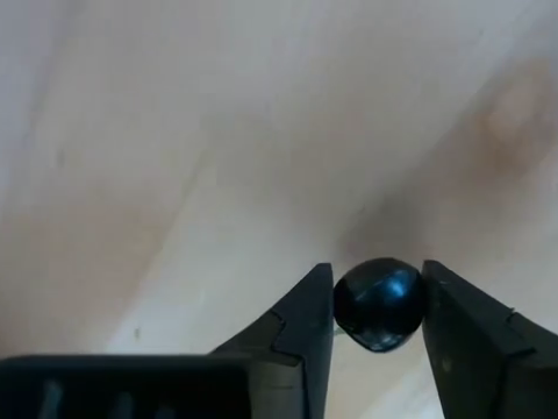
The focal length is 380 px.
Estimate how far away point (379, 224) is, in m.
0.120
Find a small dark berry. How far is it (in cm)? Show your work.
Pixel: (380, 305)
Edge pixels: (348, 334), (415, 268)
Apparent size = √((415 - 348)² + (334 - 268)²) = 94 px
Actual size ≈ 2.4 cm
Distance = focal length · actual size / apparent size = 380 · 2.4 / 94 = 9.7 cm
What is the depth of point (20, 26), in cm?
10.0
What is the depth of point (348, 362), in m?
0.144
